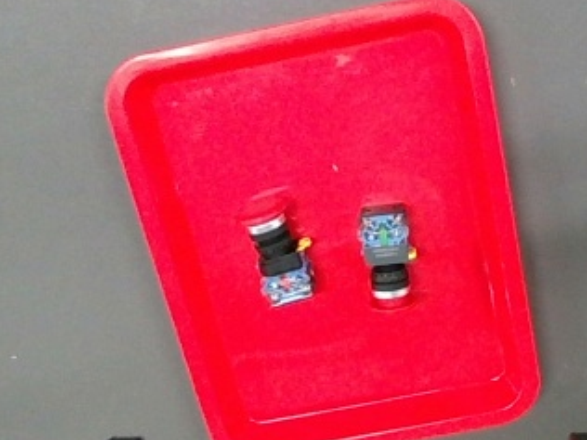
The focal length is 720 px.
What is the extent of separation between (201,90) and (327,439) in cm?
29.3

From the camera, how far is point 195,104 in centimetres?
53.8

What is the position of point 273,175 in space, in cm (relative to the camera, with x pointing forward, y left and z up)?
(54.4, 1.3, 3.3)

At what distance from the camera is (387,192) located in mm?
536

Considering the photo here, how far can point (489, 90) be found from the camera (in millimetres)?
484

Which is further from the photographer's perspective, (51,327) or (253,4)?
(51,327)

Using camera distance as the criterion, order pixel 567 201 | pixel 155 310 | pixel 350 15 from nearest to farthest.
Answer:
pixel 350 15 → pixel 567 201 → pixel 155 310

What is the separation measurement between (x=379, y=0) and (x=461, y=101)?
0.298 ft

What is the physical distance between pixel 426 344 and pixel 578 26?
0.882ft

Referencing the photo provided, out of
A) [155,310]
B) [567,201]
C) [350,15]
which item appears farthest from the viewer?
[155,310]

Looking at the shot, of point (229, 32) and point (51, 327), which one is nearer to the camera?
point (229, 32)

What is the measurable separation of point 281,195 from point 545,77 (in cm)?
21.3

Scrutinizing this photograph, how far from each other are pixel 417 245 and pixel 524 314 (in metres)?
0.099

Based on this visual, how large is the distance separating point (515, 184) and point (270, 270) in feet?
0.636

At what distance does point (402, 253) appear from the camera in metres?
0.520

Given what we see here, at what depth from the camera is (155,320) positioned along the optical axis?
596 mm

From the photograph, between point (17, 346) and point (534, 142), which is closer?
point (534, 142)

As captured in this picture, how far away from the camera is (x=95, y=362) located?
2.013 ft

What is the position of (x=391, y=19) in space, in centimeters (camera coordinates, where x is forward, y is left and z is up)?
(48.2, -6.6, 13.6)

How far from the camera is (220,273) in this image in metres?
0.574

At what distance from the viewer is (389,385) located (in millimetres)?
584

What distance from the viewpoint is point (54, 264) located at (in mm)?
592

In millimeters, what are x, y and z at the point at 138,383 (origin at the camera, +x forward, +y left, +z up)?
(614, 124, -133)
